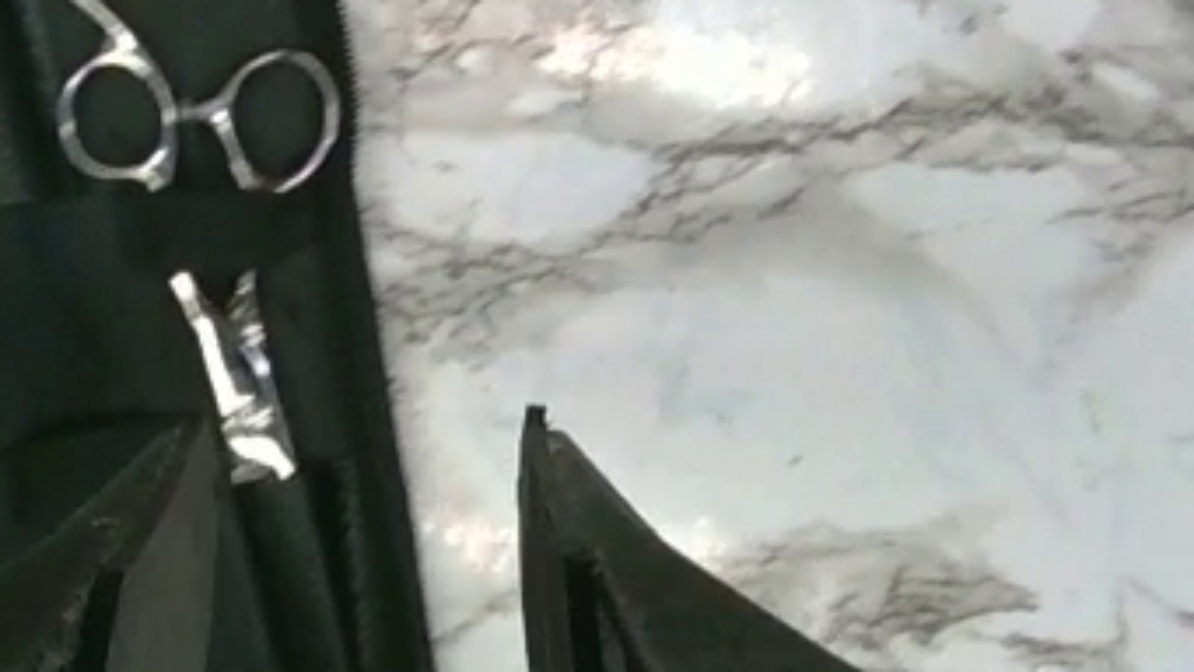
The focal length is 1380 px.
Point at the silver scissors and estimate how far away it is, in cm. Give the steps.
Position in the image: (229, 337)
Opposite edges: (72, 75), (327, 154)
Size in pixels = √((327 − 72)² + (154 − 75)²) = 267 px
Physical size ≈ 5.3 cm
Distance from the camera = focal length × physical size / size in pixels = 1380 × 5.3 / 267 = 27.4 cm
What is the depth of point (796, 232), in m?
0.313
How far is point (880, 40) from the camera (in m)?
0.309
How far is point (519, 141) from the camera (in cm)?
30.1
